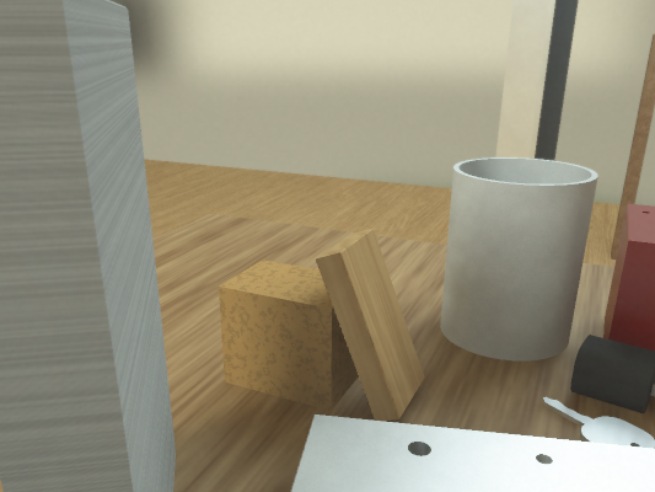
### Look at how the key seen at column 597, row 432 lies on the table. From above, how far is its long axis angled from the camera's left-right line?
55 deg.

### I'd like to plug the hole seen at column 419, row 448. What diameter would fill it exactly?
9 millimeters.

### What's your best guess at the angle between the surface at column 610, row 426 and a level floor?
0 deg.

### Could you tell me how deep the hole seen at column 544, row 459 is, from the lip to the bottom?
3 millimeters.

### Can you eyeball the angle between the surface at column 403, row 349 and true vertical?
22 deg.

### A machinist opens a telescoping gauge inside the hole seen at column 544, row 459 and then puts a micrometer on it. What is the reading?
6 millimeters.

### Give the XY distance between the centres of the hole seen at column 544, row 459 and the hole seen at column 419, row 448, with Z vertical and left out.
45 millimeters.

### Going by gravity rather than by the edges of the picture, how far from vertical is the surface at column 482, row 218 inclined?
0 deg.

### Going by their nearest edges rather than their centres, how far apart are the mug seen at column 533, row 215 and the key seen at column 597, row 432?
42 millimeters.

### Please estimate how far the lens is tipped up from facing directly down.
71 deg.

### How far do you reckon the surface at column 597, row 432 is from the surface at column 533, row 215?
110 millimeters.

